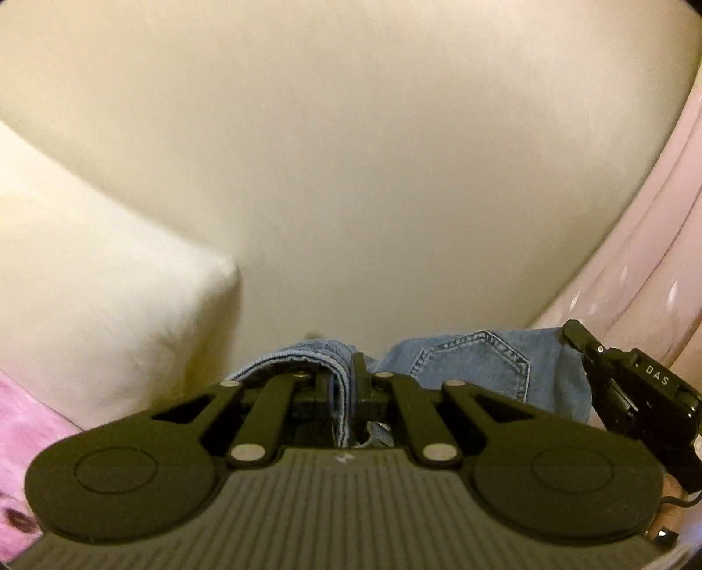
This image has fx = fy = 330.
Locate a cream cushion and estimate the distance from the camera (centimetres). -> x=109, y=307, 30.3 centimeters
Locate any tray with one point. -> Not in view.
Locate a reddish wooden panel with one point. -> Not in view.
